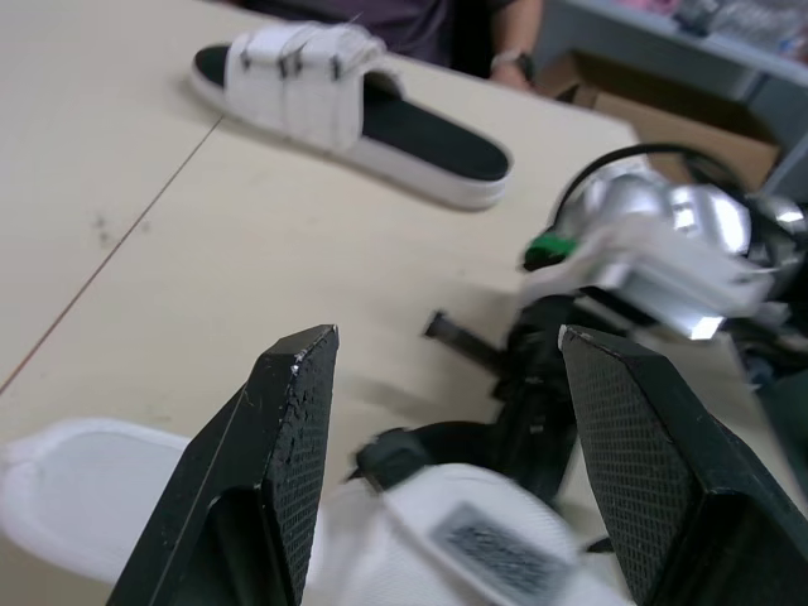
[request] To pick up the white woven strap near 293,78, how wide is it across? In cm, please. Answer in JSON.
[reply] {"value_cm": 9.8}
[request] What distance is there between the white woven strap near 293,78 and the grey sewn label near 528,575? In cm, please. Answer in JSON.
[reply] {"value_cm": 33.6}
